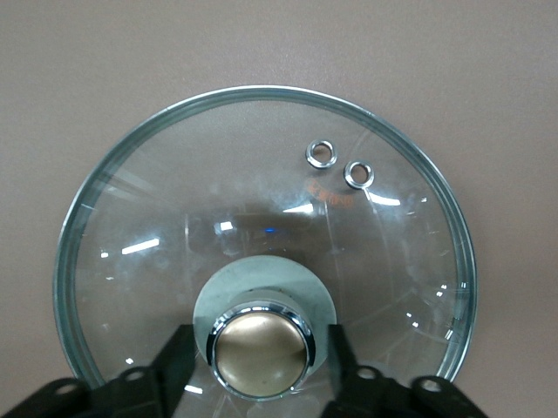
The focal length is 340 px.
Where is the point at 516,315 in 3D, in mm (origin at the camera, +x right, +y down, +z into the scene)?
(141, 62, 202)

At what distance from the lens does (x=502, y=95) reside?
0.184 metres

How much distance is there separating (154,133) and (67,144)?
0.048m

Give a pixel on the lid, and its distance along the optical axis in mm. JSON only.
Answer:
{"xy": [261, 200], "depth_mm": 201}

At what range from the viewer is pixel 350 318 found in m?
0.210

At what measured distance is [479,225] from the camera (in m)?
0.194

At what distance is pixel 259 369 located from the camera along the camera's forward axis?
13.7 cm

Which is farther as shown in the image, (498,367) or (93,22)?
(498,367)

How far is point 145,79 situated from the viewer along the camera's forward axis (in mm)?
181

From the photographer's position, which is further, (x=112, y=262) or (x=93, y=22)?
(x=112, y=262)

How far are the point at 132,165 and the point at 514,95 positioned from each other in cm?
21.6

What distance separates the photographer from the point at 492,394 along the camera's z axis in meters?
0.208

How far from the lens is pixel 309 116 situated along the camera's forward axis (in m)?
0.190

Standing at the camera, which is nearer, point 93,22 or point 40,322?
point 93,22

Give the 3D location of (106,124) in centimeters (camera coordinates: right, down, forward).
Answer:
(-9.6, -4.8, 18.4)

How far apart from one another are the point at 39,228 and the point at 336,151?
17.6 cm

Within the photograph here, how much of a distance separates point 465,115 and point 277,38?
0.363 ft

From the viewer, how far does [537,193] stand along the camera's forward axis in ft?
0.629
